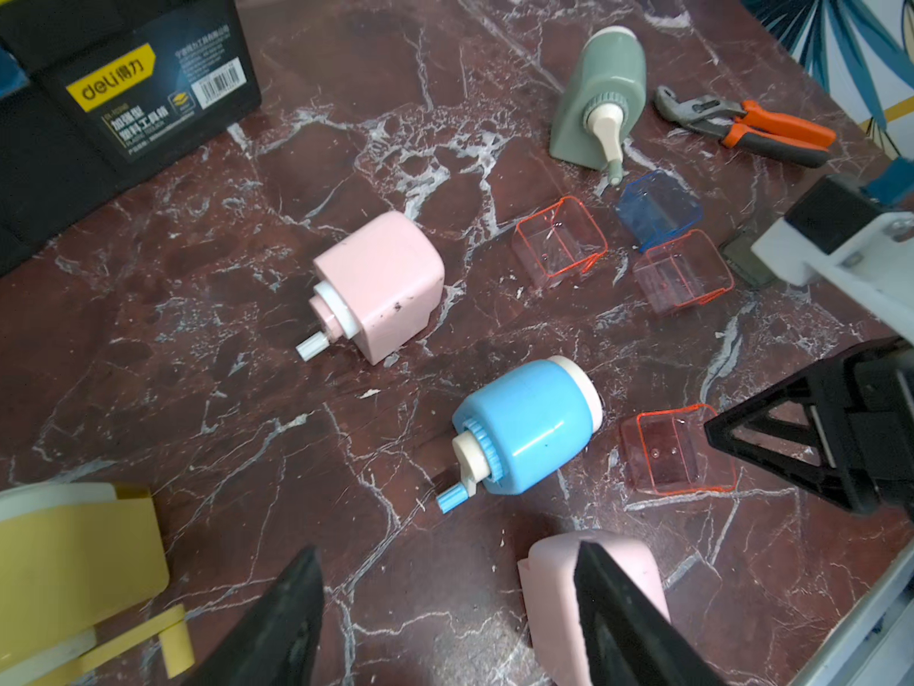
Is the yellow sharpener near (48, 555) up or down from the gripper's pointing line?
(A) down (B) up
(A)

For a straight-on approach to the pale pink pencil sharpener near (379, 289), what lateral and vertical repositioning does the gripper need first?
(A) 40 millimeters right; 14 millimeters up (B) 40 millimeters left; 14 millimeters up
(B)

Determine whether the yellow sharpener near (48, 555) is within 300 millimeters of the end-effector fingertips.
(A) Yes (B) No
(A)

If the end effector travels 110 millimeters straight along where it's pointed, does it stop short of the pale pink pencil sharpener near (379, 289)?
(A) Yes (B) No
(A)

